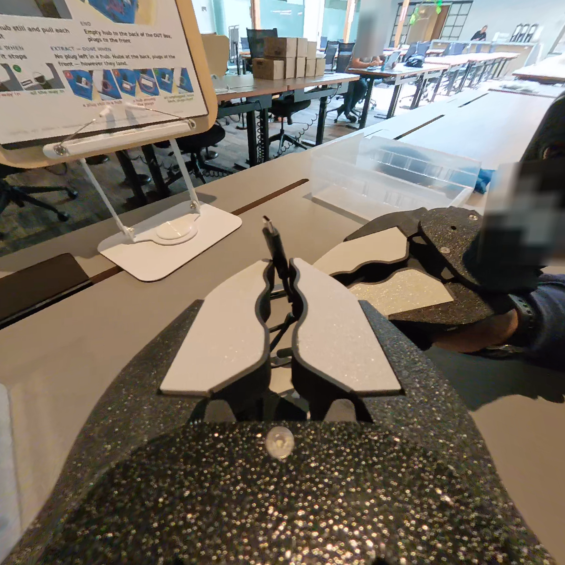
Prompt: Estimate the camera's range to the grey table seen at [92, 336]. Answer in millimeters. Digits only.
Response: 299

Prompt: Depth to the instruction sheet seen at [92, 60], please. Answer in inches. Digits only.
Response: 12.2

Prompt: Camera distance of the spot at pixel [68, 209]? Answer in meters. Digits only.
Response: 1.953

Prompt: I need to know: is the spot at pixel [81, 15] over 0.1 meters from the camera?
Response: Yes.

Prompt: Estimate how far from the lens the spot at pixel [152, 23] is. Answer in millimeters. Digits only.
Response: 338

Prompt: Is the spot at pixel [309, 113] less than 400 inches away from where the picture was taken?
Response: Yes.

